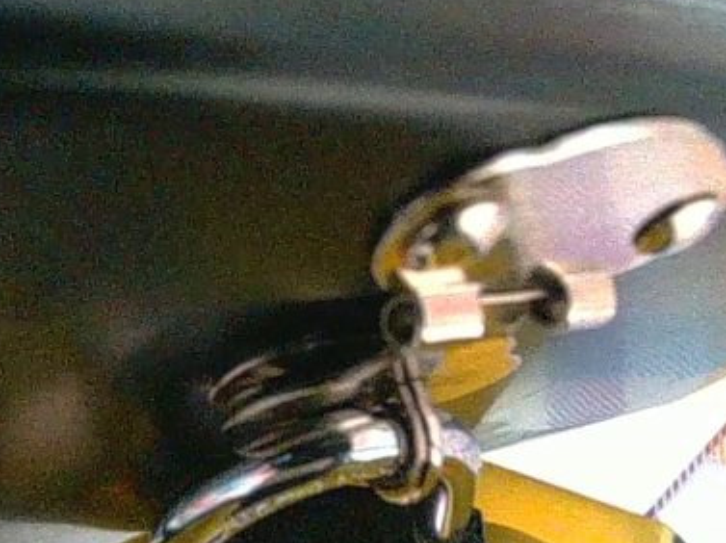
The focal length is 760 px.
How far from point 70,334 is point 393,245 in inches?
0.89

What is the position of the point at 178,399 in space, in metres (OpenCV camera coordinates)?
(-0.015, 0.011, 0.061)

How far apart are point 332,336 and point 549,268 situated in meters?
0.018

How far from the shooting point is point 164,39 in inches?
1.39

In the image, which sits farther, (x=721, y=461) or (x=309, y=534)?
(x=721, y=461)

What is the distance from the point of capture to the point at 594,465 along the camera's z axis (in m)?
0.610

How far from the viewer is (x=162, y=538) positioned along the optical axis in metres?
0.069

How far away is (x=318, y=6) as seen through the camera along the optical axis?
0.040 metres

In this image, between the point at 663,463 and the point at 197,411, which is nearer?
the point at 197,411

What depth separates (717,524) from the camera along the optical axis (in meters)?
0.765

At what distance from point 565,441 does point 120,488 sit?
1.718 ft

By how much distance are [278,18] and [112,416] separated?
3.6cm

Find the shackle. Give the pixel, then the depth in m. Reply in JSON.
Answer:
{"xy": [301, 468], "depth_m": 0.060}

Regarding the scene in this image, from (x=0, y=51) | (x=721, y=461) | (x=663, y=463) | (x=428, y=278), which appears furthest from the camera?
(x=721, y=461)

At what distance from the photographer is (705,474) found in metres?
0.784

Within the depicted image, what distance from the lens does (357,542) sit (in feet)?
0.238

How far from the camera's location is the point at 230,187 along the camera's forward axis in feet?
0.142

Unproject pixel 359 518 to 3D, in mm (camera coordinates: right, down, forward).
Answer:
(0, 24, 74)
